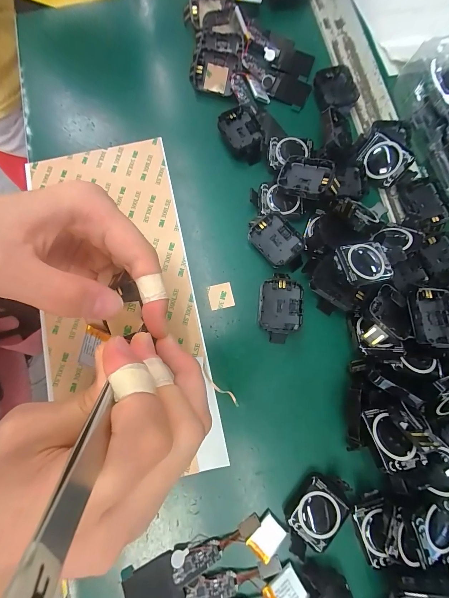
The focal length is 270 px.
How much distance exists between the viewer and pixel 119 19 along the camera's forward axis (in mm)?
332

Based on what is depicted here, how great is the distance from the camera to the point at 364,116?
0.841 ft

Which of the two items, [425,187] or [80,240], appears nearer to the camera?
[80,240]

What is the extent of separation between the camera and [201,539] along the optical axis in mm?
191

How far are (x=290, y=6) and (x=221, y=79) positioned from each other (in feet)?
0.379

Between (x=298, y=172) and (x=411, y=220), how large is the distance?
0.097 metres

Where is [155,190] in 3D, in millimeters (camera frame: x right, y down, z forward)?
(-61, -96, 239)

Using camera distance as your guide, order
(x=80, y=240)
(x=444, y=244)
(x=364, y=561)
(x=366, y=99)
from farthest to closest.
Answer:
(x=366, y=99) > (x=444, y=244) > (x=364, y=561) > (x=80, y=240)

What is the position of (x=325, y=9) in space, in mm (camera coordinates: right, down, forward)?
(104, -299, 280)

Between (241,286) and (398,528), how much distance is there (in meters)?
0.193

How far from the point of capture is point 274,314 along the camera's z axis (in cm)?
21.2

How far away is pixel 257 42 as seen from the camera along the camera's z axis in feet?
0.830

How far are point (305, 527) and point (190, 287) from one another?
186 mm

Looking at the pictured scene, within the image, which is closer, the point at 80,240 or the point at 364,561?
the point at 80,240

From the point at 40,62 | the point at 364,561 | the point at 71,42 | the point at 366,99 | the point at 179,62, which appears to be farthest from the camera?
the point at 40,62

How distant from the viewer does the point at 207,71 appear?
251 millimetres

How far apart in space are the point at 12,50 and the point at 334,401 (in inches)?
27.34

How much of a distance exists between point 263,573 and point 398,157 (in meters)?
0.323

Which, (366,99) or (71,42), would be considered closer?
(366,99)

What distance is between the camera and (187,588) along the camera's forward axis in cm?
18.0

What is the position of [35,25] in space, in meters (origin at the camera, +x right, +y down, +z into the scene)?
(-0.283, -0.411, 0.402)

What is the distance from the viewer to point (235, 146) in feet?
0.757

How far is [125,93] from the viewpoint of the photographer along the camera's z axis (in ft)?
1.406
